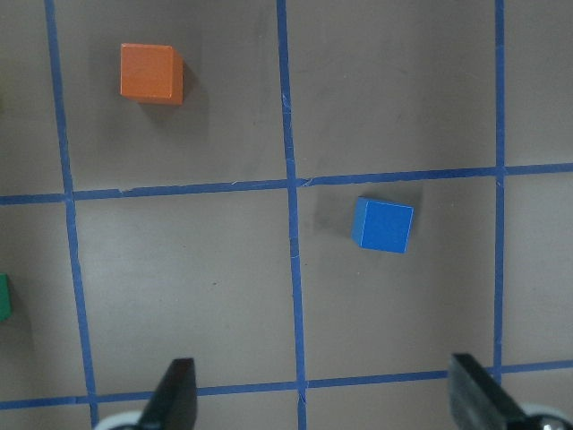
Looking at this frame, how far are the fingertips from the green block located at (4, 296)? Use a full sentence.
The separation between the fingertips and the green block located at (4, 296) measures 44.0 cm.
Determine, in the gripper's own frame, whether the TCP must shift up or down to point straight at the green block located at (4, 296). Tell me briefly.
It's down.
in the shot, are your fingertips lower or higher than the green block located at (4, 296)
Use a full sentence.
The fingertips are lower in the shot.
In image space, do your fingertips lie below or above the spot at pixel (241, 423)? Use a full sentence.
The fingertips appear above the spot at pixel (241, 423) in the image.
